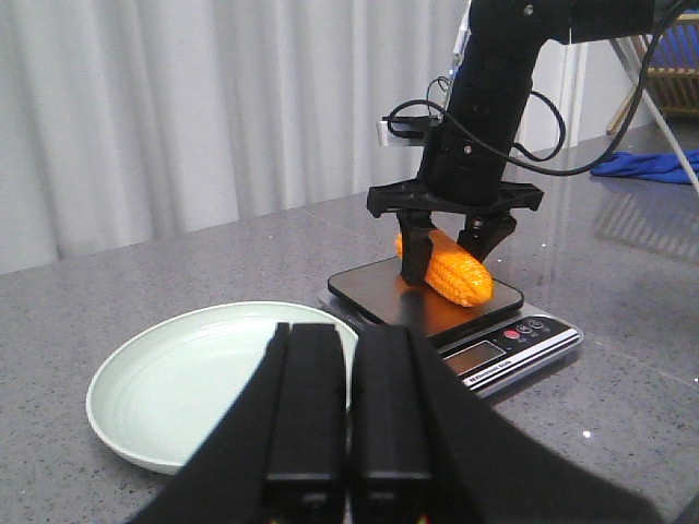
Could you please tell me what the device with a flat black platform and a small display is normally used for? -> It is normally used for weighing things.
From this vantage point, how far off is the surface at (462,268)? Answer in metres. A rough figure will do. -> 0.46 m
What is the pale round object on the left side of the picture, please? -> A plate or shallow bowl
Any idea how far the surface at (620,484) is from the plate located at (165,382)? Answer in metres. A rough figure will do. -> 0.32 m
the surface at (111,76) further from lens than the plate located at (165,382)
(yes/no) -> Yes
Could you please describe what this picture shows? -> A black robot arm with a gripper holds a textured orange object over a scale on a speckled grey surface, with a pale round dish nearby and another gripper's dark fingers in the foreground.
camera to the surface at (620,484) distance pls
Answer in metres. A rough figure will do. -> 0.32 m
